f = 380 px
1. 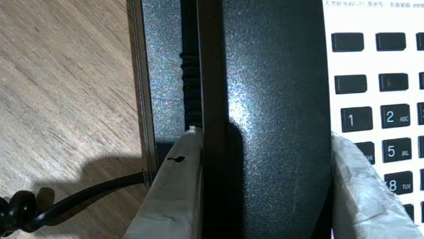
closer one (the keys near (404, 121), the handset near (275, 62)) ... handset
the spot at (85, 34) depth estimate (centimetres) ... 18.4
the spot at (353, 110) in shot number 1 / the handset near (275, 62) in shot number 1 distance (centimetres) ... 7.1
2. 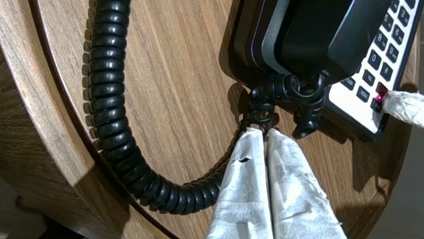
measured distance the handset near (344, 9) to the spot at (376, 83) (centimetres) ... 9.9
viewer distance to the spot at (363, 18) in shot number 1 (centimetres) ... 15.6
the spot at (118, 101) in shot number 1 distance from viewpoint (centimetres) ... 18.0
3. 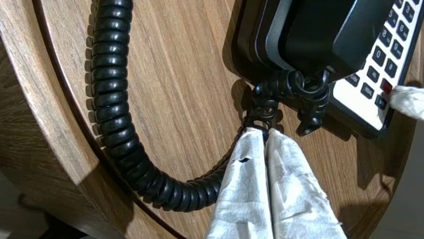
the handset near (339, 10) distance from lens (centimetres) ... 19.8
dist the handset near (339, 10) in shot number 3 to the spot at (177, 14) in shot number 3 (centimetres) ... 8.4
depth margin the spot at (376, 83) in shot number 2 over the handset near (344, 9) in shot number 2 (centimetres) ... 7.9
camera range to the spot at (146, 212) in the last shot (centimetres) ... 19.4
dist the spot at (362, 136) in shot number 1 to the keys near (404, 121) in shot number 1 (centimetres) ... 2.2
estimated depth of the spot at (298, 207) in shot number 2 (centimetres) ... 9.0
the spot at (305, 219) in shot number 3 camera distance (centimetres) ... 8.8
